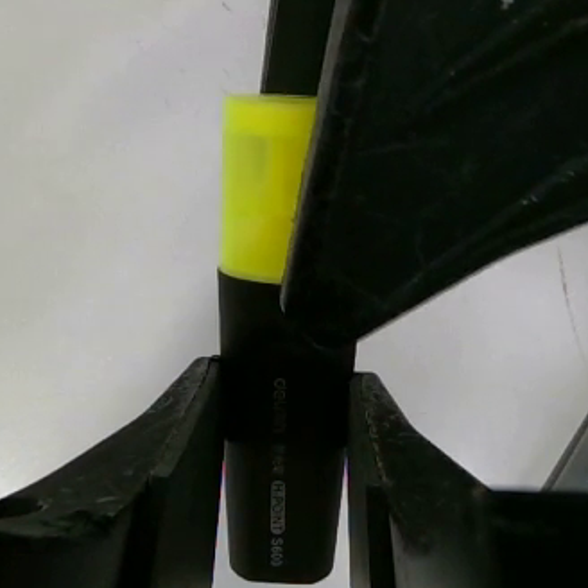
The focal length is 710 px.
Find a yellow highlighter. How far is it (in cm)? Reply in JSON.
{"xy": [268, 217], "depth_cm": 12.9}
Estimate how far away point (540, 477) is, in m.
0.46
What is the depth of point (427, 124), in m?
0.09
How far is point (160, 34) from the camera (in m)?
0.45
